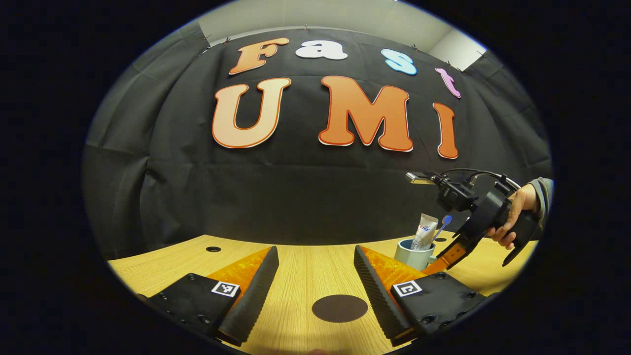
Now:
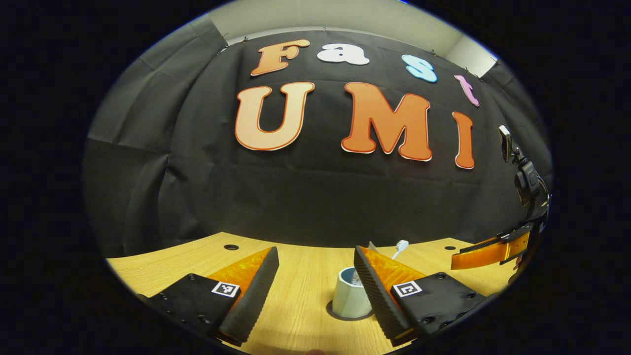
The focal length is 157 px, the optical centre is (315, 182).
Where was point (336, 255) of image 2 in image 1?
[322, 253]
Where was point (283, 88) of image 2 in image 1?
[259, 84]
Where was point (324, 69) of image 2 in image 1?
[301, 65]
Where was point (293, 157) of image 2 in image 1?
[270, 153]
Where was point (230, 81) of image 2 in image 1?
[210, 80]
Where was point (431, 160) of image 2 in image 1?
[413, 151]
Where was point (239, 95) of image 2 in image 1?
[217, 94]
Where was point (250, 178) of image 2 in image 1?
[228, 177]
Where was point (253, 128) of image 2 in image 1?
[230, 126]
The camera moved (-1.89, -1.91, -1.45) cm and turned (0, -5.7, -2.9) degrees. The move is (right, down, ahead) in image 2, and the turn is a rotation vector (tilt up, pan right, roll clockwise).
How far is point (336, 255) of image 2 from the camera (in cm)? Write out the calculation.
Match in image 1: (322, 253)
Lens distortion: too large to triangulate
Estimated depth: about 53.1 cm
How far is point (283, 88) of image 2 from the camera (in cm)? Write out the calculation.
Match in image 1: (259, 84)
Lens distortion: too large to triangulate
Estimated depth: about 51.6 cm
